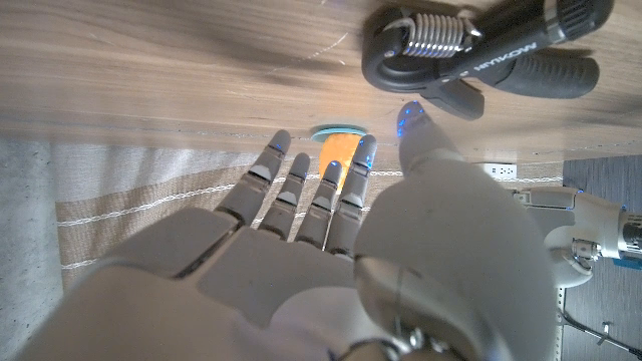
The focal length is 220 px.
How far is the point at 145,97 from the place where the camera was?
9.46 inches

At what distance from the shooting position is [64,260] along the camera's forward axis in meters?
0.58

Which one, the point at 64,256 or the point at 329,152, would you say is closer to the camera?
the point at 329,152

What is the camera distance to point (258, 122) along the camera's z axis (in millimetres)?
327

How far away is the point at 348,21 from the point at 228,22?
67mm

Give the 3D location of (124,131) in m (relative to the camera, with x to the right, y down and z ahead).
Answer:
(-0.366, -0.096, 0.411)

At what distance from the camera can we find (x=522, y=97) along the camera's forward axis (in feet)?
0.71

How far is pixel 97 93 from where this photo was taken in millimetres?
232

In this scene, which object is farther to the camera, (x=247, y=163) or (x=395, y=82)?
(x=247, y=163)

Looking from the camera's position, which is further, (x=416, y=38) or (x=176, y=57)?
(x=176, y=57)

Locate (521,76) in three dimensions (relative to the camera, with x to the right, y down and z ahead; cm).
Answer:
(11.9, -6.2, 13.6)

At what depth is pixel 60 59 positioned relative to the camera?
0.17 meters

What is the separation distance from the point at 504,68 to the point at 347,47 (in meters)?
0.09

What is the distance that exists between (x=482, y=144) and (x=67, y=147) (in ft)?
3.22

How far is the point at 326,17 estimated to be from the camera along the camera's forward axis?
4.68 inches

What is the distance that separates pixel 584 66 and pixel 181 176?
0.74 m

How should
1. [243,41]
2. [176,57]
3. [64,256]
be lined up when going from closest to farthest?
1. [243,41]
2. [176,57]
3. [64,256]

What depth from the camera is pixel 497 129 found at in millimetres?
339

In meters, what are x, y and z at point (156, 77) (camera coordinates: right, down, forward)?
(-0.144, -0.088, 0.192)

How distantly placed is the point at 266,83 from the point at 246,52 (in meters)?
0.05

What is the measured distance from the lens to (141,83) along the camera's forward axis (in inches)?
8.07

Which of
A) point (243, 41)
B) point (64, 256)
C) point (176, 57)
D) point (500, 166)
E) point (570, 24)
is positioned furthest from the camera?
point (500, 166)

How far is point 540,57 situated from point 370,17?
0.11 meters
